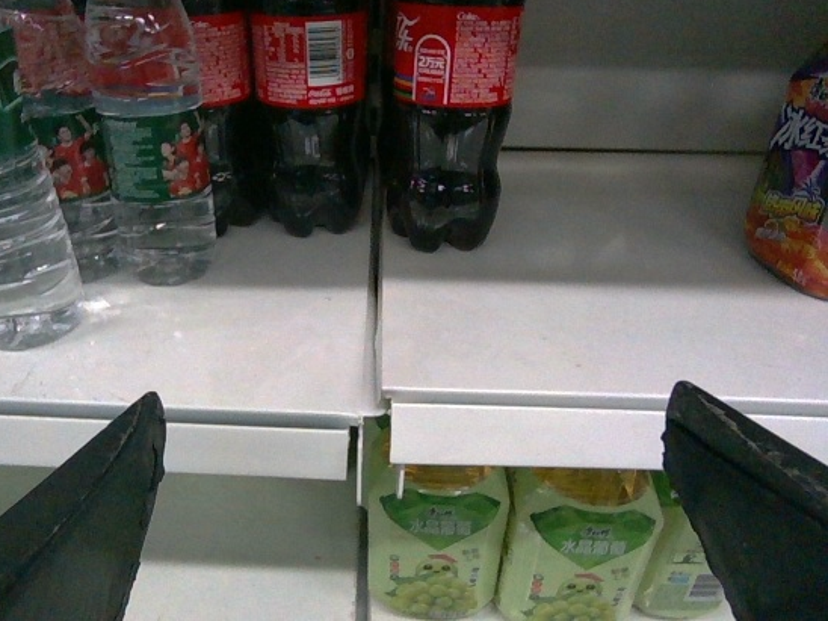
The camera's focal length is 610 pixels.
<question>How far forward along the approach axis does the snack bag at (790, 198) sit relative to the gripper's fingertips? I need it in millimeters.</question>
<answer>It's 277 mm.</answer>
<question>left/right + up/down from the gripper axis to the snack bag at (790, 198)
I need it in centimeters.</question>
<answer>Go 26.0 cm right and 7.7 cm down.</answer>
